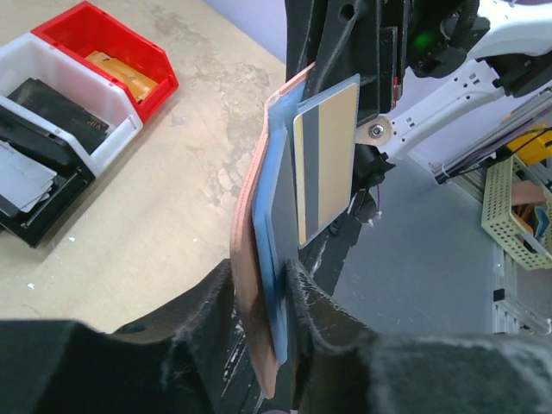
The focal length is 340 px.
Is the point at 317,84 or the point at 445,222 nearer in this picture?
the point at 317,84

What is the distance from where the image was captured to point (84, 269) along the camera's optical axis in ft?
1.42

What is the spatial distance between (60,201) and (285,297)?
40.3cm

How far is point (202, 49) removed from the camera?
0.72 meters

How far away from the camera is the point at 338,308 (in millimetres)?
91

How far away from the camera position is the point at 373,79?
20.1 centimetres

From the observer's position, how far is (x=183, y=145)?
1.928ft

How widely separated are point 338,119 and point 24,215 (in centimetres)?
42.0

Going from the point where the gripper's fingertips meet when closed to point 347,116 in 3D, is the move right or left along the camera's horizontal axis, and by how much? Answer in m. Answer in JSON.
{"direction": "right", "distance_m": 0.045}

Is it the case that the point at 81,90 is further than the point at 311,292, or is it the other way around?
the point at 81,90

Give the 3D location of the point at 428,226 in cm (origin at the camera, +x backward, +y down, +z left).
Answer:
(-79.4, 3.9, -35.2)

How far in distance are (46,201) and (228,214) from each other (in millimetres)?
258

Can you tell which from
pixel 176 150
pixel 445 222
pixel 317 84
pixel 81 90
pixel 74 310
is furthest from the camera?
pixel 445 222

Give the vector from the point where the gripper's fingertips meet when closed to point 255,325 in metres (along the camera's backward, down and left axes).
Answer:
(0.017, 0.020, 0.001)

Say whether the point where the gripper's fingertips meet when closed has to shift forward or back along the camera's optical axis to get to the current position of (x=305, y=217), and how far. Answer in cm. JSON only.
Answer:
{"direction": "forward", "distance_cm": 3.6}

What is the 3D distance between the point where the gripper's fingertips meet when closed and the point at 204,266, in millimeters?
382

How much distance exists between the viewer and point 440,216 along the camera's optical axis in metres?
0.83

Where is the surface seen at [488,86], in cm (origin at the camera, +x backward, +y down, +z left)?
(-46.6, -17.3, -29.3)

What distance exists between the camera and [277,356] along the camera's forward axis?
15.2cm

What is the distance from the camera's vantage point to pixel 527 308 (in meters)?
0.80

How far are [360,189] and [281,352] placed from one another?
554 mm

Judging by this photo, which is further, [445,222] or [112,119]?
[445,222]

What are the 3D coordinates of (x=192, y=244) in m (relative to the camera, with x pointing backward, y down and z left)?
(-0.516, 0.053, 0.135)

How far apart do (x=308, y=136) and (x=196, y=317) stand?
4.18 inches

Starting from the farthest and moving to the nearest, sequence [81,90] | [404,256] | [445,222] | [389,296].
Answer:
[445,222], [404,256], [389,296], [81,90]

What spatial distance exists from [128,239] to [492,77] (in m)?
0.56

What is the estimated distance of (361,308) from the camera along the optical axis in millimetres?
600
